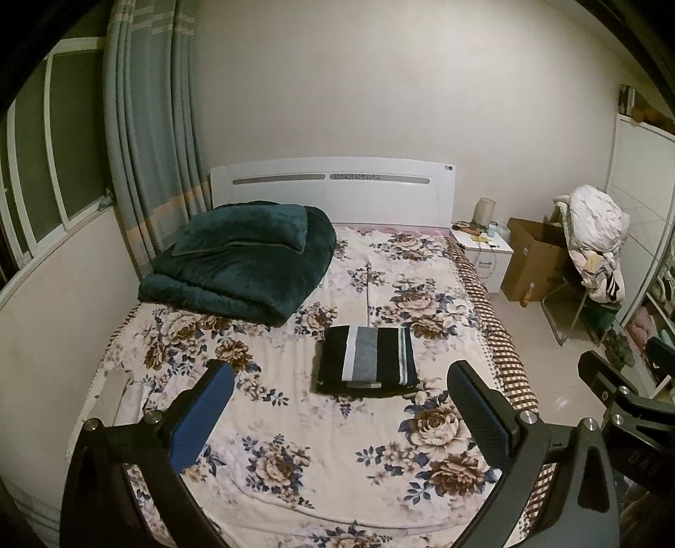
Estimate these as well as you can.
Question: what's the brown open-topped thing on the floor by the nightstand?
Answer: a cardboard box

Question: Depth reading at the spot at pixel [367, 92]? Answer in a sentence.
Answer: In this image, the depth of the spot at pixel [367, 92] is roughly 133 centimeters.

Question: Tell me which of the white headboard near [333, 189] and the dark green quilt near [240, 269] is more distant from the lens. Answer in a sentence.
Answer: Out of the white headboard near [333, 189] and the dark green quilt near [240, 269], the one further from the camera is the white headboard.

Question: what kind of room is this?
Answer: It's a bedroom.

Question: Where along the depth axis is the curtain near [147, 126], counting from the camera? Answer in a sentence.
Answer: Measured from the camera, the curtain near [147, 126] is 98 centimeters away.

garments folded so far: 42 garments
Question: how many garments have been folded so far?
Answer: 42 garments have been folded so far.

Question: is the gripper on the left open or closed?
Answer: open

